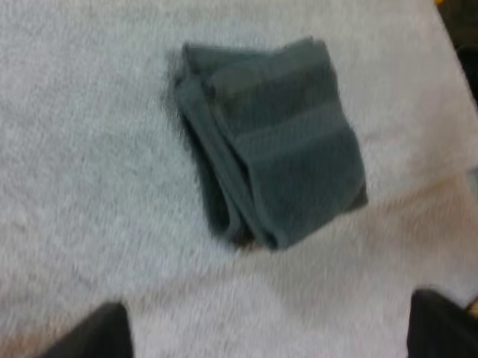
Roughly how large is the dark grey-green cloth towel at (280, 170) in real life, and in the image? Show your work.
Actual size ≈ 15.9 cm
Edges: (247, 51), (300, 239)
Apparent size = √((300 - 247)² + (239 - 51)²) = 195 px
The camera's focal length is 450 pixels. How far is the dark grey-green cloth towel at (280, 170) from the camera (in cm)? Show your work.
Depth = focal length × actual size / apparent size = 450 × 15.9 / 195 = 36.7 cm
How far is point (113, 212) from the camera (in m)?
0.27
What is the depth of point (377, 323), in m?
0.37
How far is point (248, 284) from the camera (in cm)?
30.9
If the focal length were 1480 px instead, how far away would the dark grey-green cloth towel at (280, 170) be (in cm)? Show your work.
Depth = focal length × actual size / apparent size = 1480 × 15.9 / 195 = 120.7 cm
